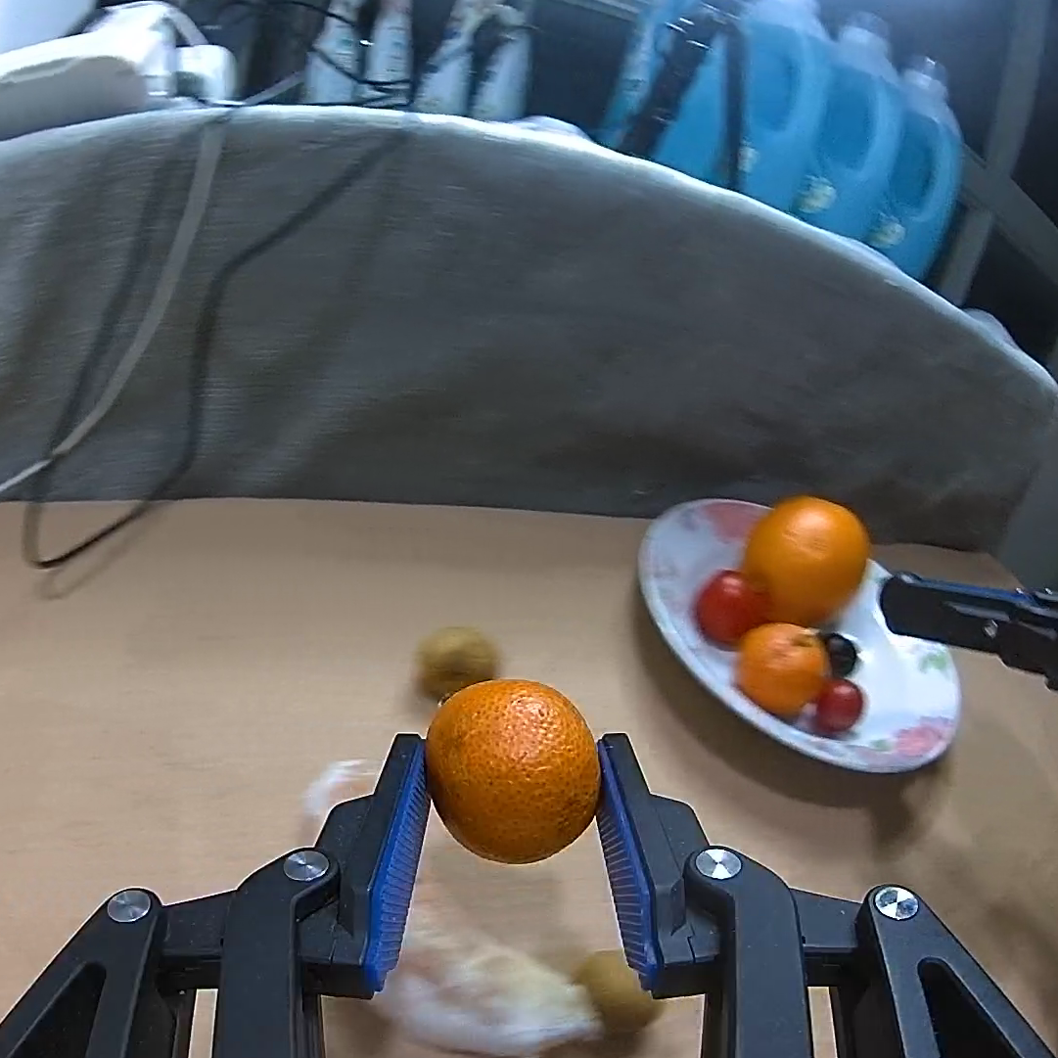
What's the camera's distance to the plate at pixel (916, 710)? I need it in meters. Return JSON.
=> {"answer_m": 0.240}
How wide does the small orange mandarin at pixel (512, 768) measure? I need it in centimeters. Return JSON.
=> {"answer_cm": 3.1}
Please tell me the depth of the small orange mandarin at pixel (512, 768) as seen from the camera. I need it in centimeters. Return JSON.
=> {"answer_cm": 9.9}
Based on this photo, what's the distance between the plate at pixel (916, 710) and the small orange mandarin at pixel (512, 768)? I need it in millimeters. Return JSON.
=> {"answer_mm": 242}
